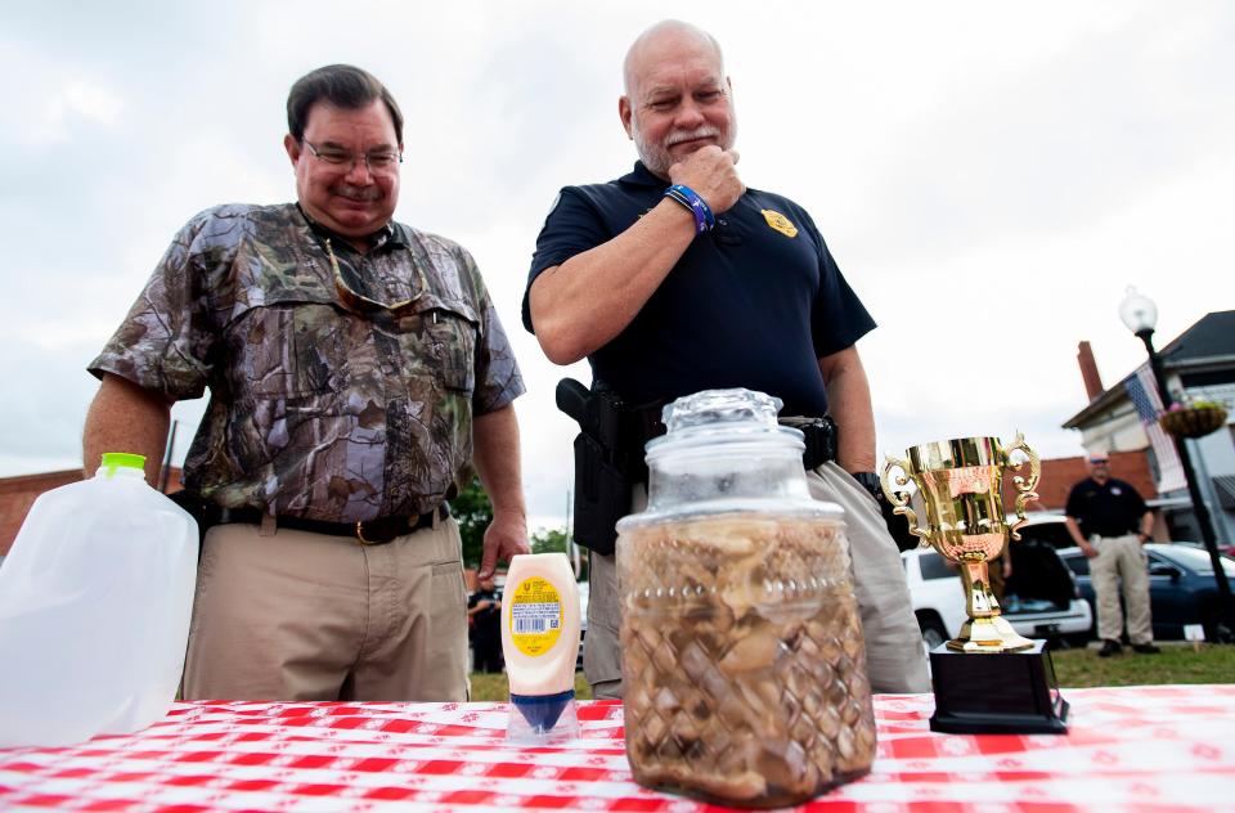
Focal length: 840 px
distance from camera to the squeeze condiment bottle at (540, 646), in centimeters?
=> 77.3
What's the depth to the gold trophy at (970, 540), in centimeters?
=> 75.7
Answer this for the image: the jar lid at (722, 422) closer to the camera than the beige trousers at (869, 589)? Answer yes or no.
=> Yes
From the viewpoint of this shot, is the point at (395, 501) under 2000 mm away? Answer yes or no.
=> Yes
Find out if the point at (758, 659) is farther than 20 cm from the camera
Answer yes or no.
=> Yes
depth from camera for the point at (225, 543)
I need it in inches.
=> 50.3
